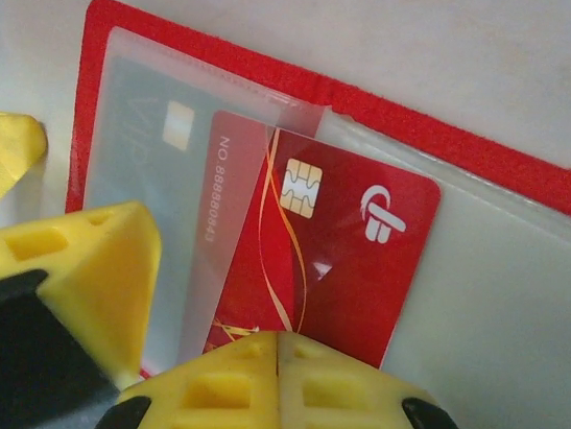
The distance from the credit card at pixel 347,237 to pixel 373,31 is 0.042 m.
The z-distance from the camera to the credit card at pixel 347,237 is 0.087 m.
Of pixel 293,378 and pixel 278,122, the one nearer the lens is pixel 293,378.
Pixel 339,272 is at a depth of 0.089 m.
